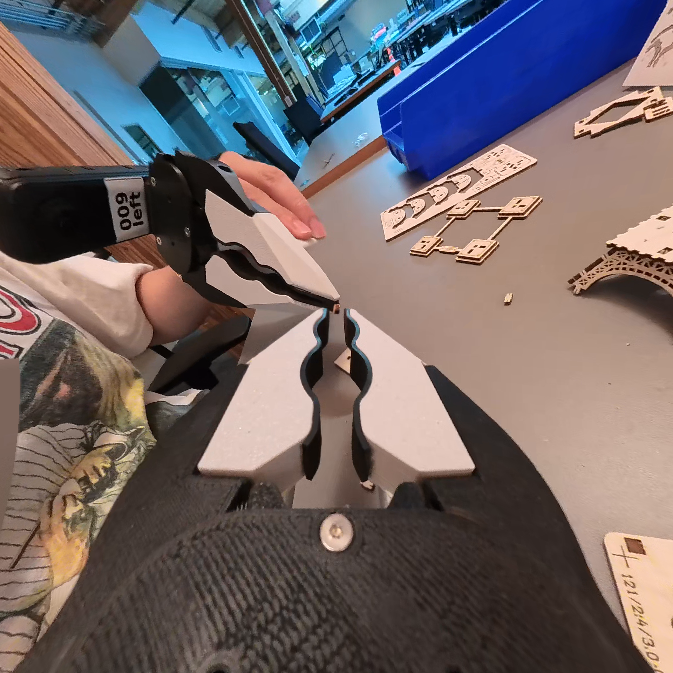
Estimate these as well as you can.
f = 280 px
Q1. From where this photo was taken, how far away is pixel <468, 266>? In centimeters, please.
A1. 23.8 centimeters

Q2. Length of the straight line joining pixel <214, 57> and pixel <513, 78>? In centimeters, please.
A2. 666.1 centimeters

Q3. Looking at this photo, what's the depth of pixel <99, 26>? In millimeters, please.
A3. 3493 millimeters

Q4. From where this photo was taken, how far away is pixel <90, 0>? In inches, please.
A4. 129.1 inches

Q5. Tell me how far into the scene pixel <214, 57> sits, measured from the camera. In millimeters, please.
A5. 4765 millimeters

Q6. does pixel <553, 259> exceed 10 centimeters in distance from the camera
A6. yes

